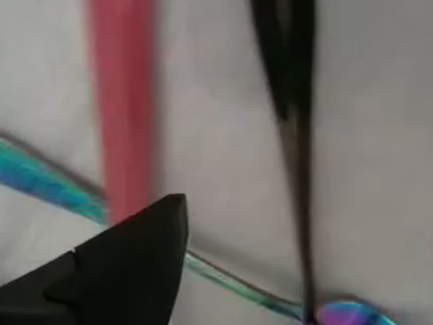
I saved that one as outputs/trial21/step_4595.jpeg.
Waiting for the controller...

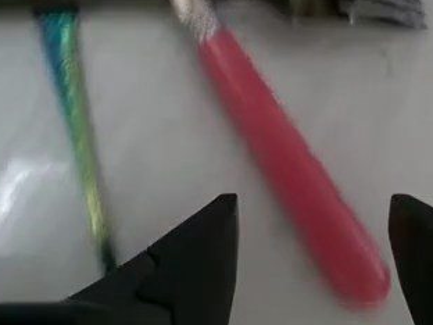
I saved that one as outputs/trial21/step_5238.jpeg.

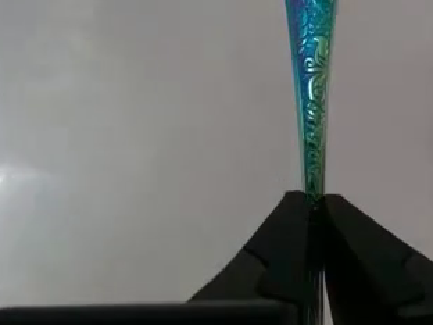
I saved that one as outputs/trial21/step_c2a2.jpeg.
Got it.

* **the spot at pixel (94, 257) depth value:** 11.4 in
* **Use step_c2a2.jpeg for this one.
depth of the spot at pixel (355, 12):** 13.5 in
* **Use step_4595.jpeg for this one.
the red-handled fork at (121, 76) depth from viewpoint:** 7.1 in
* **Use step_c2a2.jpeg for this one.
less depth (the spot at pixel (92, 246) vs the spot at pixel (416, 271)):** the spot at pixel (416, 271)
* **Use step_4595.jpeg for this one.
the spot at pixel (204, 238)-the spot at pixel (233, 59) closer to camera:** the spot at pixel (233, 59)
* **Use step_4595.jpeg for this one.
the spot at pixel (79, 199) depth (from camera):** 8.5 in
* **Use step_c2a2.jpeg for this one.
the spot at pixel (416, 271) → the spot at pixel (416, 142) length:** 11.9 in
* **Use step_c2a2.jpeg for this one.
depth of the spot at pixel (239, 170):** 12.3 in
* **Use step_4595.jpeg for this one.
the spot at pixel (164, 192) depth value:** 8.1 in
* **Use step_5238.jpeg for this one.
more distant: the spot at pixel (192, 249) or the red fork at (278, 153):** the red fork at (278, 153)
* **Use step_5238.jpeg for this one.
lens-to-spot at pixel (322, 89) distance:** 6.2 in
